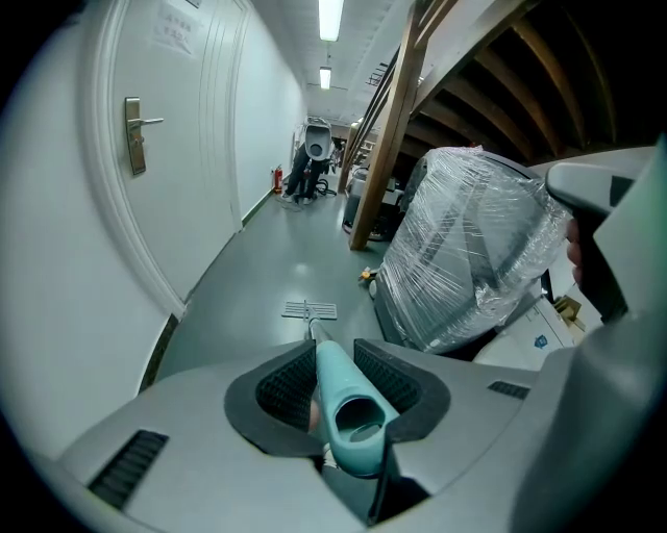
farther object (the floor at <272, 272> | the wrapped load at <469, 240>)	The floor
pixel <340, 157> vs pixel <256, 289> farther	Pixel <340, 157>
camera-to-pixel <263, 228> distance	191 cm
